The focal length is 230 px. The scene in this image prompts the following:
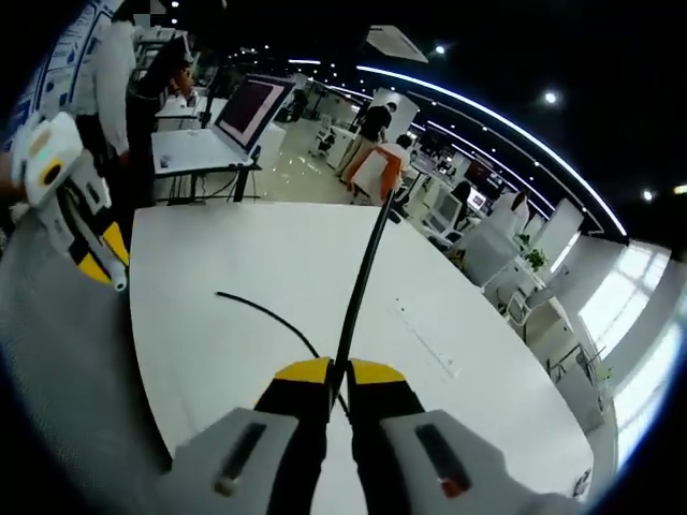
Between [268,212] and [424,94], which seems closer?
[268,212]

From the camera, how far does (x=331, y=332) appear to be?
0.438 m

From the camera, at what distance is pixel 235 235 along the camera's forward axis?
0.526 metres

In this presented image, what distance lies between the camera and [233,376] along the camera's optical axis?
0.284 meters

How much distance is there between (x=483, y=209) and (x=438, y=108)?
329.7cm

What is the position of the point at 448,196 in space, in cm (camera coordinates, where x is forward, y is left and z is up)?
(251.5, -128.8, 78.4)

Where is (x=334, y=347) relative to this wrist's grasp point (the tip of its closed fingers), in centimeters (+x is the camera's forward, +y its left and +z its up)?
(28.8, 2.2, -10.5)

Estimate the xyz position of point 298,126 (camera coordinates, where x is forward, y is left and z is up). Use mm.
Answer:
(4848, 1112, 3333)

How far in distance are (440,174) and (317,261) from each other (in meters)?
4.313

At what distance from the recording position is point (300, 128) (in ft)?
15.854

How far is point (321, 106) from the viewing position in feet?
15.702

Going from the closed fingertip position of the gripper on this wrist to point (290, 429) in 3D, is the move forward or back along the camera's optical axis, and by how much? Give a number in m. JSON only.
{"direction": "back", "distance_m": 0.078}

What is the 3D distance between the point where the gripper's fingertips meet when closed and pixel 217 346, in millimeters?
287

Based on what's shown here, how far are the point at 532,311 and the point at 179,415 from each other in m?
3.144

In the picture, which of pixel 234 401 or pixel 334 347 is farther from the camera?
pixel 334 347

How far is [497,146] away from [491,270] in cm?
469.7

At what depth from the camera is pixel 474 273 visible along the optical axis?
128.9cm

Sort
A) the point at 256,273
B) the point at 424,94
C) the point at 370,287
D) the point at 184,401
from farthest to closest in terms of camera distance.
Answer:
the point at 424,94, the point at 370,287, the point at 256,273, the point at 184,401

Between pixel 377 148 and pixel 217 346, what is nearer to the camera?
pixel 217 346

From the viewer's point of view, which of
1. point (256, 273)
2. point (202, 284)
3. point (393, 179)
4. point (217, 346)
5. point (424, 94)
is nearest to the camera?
point (217, 346)

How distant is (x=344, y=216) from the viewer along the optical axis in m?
0.892

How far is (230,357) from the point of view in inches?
11.97

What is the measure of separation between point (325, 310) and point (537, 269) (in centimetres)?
343.2

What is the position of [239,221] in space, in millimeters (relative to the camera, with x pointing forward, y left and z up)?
(574, 286, 107)

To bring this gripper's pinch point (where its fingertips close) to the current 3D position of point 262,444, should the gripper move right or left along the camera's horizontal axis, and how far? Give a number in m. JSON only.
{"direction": "left", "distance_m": 0.025}

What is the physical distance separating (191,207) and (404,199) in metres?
3.009

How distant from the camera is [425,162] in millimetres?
3441
